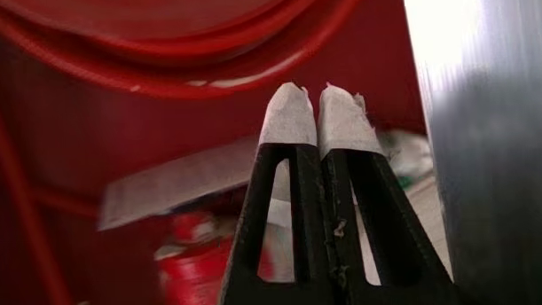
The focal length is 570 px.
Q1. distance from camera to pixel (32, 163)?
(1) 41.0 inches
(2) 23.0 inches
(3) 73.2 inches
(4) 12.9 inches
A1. 2

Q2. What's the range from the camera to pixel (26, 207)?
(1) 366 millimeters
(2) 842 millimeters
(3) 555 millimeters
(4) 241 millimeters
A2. 3

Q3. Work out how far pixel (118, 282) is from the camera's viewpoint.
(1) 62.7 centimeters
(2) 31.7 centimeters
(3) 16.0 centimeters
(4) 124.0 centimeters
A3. 1

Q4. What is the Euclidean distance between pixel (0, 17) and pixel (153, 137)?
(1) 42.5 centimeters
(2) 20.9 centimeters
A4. 2

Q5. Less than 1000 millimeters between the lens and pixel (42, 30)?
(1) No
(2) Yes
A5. 2

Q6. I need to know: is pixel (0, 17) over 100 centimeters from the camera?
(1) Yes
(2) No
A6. 2

